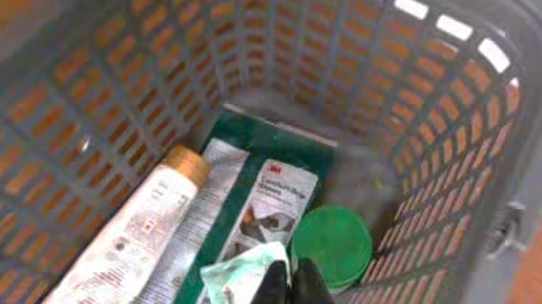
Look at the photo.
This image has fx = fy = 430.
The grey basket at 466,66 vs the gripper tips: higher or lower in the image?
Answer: In the image, the grey basket at 466,66 appears higher than the gripper tips.
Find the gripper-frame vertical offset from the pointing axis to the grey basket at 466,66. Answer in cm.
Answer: You'd move 2.6 centimeters down.
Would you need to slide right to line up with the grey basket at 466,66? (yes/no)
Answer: Yes.
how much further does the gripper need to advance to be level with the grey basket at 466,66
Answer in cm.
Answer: The grey basket at 466,66 is 24.0 centimeters ahead.
